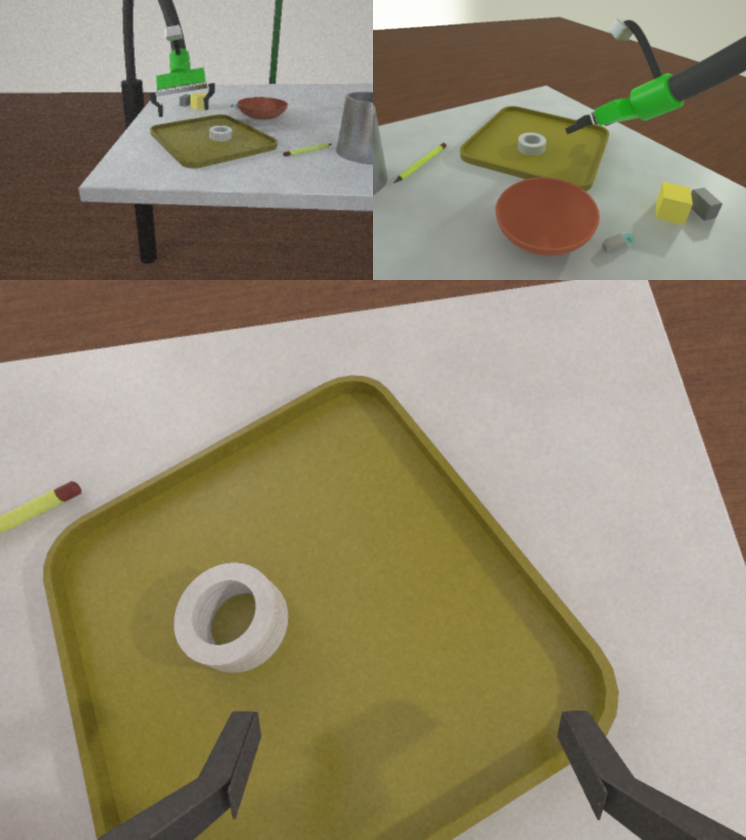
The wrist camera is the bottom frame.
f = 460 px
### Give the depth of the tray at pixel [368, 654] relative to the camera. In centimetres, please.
21 centimetres.

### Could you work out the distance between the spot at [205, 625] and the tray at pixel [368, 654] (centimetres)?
8 centimetres.

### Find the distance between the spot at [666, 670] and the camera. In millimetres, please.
193 millimetres.

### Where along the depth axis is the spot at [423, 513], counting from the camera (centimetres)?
24 centimetres.

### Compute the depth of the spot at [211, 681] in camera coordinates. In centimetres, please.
22 centimetres.

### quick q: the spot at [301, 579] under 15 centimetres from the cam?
No.

